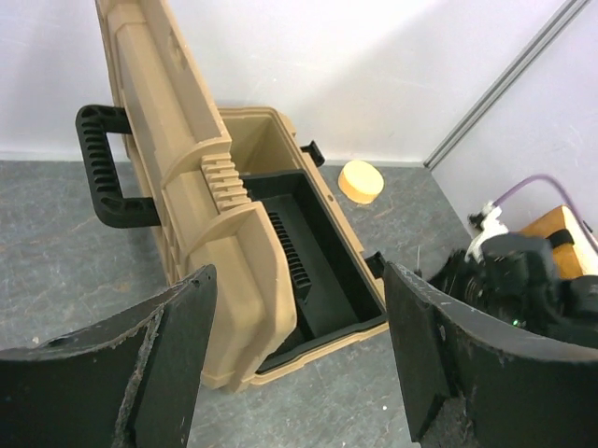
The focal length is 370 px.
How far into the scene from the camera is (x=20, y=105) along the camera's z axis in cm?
58.3

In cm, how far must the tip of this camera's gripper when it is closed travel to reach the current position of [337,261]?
41.6

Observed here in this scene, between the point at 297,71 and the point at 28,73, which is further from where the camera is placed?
the point at 297,71

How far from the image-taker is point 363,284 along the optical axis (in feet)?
1.726

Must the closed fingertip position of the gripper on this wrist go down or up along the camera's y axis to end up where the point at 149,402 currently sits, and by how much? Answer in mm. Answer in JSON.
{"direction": "down", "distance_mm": 22}

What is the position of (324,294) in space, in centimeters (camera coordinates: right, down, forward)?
(3.0, 10.2, 54.0)

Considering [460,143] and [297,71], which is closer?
[297,71]

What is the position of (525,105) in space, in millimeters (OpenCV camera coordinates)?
(535, -291, 877)

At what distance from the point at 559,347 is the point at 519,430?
1.7 centimetres

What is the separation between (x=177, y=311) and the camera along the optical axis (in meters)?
0.104

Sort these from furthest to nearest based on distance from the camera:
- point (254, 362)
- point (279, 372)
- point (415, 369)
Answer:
point (279, 372)
point (254, 362)
point (415, 369)

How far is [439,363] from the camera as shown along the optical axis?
0.088 m

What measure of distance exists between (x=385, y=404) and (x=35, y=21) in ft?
2.579

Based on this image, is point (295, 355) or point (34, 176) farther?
point (34, 176)

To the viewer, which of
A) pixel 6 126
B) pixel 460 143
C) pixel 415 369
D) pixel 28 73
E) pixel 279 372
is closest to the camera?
pixel 415 369

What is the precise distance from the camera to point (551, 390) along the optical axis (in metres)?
0.051

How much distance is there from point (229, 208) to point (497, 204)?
0.918m

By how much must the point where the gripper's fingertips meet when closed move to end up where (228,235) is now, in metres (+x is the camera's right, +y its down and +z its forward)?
(-0.044, -0.013, 0.074)

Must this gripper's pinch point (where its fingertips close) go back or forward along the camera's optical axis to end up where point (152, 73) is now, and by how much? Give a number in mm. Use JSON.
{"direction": "forward", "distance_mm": 132}

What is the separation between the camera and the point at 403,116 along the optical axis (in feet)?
3.011

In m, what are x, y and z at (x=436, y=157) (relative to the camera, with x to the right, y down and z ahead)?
(0.398, -0.205, 1.101)

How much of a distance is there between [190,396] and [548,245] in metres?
0.430

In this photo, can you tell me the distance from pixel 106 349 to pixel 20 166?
28.58 inches

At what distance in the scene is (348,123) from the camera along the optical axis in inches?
34.45

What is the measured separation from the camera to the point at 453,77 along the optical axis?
859 millimetres

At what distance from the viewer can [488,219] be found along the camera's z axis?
0.517 metres

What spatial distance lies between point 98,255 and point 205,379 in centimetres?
36.5
